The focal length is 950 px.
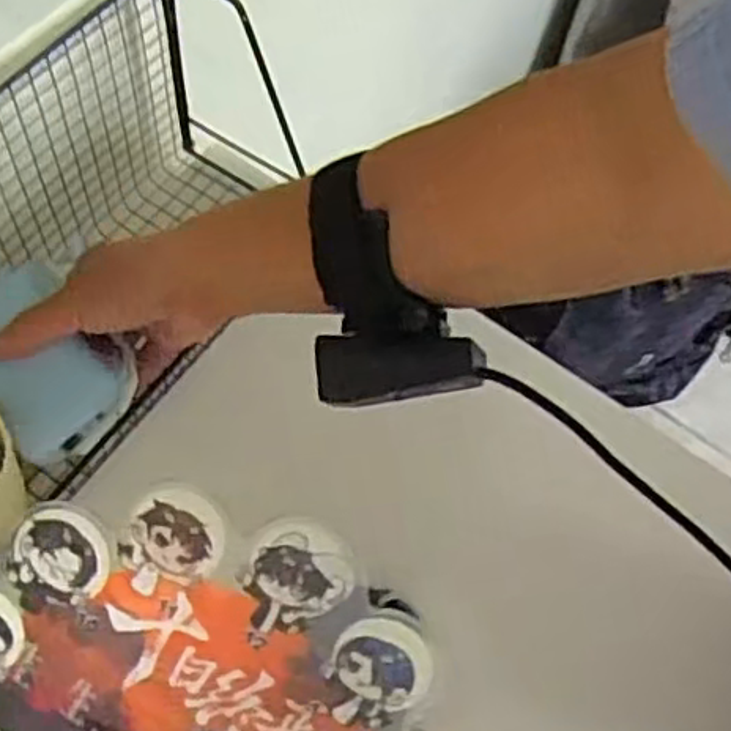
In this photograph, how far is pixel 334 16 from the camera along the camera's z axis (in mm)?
827

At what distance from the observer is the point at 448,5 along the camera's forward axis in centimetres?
96.7

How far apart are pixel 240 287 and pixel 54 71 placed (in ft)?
0.497

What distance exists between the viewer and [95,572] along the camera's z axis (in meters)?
0.231

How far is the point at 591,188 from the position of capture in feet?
1.137

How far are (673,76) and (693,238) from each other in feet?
0.205

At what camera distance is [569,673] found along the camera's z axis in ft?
1.703

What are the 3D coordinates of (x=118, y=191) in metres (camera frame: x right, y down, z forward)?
(-0.158, -0.111, 0.588)

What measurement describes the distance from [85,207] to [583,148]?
333 millimetres

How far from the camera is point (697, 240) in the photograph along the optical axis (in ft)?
1.132

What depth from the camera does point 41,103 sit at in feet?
1.544

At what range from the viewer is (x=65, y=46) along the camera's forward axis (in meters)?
0.462

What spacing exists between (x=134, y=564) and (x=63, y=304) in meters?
0.267

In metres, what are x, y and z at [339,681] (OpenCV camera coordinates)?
(-0.007, 0.074, 0.231)

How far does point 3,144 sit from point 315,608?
0.344 metres

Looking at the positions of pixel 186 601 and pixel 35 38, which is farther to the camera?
pixel 35 38

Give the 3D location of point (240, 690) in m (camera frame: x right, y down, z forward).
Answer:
(-0.031, 0.078, 0.234)

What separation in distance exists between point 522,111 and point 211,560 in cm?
22.1

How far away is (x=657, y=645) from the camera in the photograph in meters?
0.531
